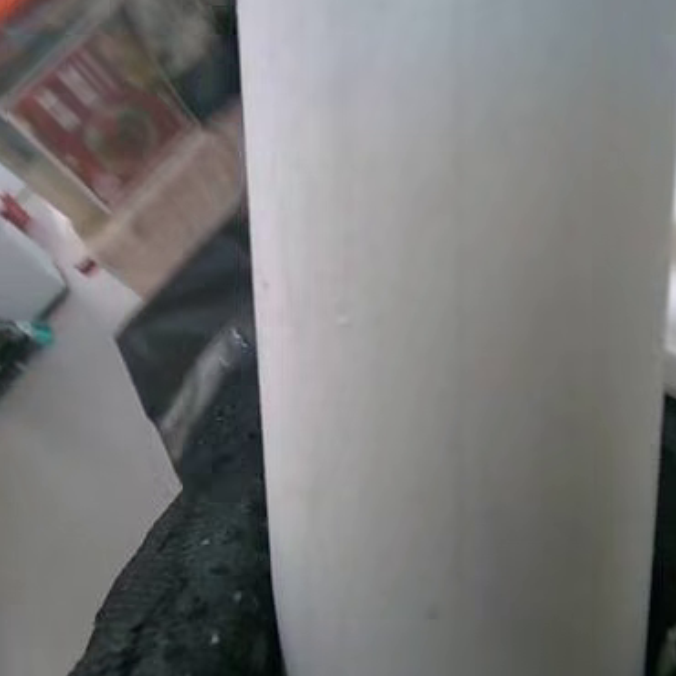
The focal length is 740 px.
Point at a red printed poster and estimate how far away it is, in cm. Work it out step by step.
Location: (99, 108)
Opposite edges: (53, 158), (158, 70)
Span in pixels = sqrt((158 - 53)^2 + (158 - 70)^2) = 137 px
Actual span: about 17.2 cm
Distance from the camera = focal length * actual span / span in pixels = 740 * 17.2 / 137 = 92.9 cm
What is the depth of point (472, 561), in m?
0.053
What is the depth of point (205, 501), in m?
0.066
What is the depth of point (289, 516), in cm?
5.9
